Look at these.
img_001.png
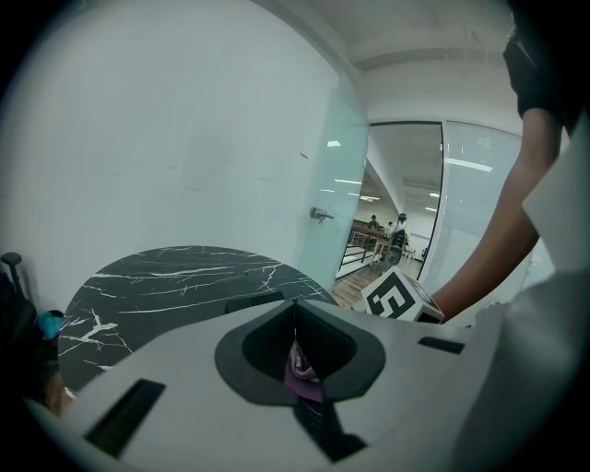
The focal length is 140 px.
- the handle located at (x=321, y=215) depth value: 94.5 centimeters.
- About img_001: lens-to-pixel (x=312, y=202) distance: 106.7 centimeters.
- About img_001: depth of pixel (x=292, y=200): 95.6 centimeters.
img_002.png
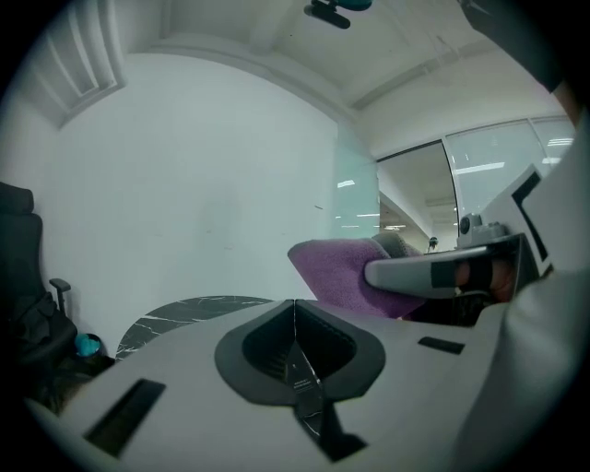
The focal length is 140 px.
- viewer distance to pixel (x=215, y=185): 73.9 centimeters.
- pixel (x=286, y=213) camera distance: 96.2 centimeters.
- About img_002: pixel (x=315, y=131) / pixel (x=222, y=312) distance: 149.6 centimeters.
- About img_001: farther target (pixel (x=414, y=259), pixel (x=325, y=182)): Pixel (x=414, y=259).
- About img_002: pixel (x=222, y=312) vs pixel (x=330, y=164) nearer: Pixel (x=222, y=312).
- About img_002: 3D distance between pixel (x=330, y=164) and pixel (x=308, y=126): 39.5 centimeters.
